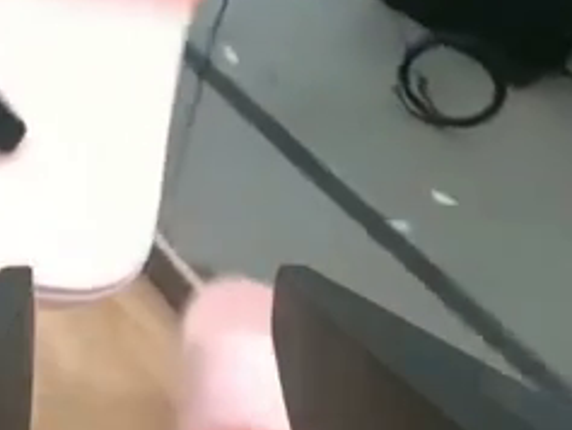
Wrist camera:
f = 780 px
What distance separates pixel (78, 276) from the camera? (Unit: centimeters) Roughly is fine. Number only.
24

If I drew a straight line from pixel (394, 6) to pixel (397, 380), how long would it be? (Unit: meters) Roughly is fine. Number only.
2.70

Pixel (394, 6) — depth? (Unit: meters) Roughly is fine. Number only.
2.67

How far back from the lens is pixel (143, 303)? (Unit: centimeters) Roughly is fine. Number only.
69

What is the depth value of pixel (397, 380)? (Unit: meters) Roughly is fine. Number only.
0.08

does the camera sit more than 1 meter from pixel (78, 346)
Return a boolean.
False

